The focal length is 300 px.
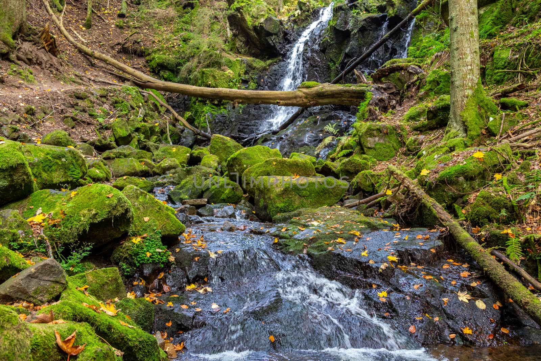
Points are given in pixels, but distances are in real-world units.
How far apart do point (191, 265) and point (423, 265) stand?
3599 mm

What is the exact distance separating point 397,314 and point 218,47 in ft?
63.9

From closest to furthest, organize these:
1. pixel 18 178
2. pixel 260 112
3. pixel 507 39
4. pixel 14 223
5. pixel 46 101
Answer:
pixel 14 223 < pixel 18 178 < pixel 507 39 < pixel 46 101 < pixel 260 112

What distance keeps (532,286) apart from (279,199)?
4962mm

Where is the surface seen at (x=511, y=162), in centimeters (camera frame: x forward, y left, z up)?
(529, -422, 32)

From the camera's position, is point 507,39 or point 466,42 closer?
point 466,42

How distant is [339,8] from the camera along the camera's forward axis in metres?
19.0

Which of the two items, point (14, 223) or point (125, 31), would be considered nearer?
point (14, 223)

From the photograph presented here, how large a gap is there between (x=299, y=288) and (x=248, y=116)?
14.9m

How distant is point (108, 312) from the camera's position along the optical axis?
281 cm

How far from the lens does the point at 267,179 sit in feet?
26.0

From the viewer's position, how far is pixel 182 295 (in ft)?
14.3

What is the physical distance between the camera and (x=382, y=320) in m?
3.95

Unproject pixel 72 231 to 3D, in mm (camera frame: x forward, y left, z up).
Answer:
(3961, 2592, -665)

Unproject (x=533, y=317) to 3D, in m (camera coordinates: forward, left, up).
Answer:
(3.24, -2.82, -1.47)

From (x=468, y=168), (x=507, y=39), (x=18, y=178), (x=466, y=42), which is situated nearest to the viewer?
(x=18, y=178)

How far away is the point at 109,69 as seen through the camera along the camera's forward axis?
16500 mm

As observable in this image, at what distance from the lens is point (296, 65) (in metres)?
19.4

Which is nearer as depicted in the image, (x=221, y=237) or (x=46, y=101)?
(x=221, y=237)

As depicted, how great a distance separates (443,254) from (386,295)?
1362mm

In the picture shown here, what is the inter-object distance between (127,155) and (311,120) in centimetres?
884

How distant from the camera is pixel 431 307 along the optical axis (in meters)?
3.94

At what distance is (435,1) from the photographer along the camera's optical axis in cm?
1226
